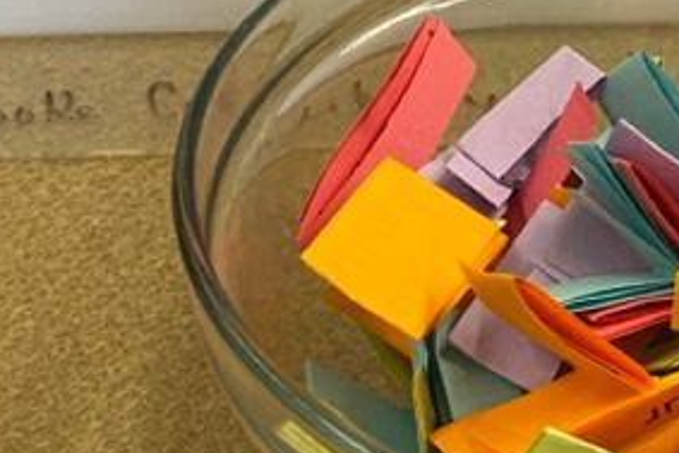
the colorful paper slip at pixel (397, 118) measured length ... 0.05 m
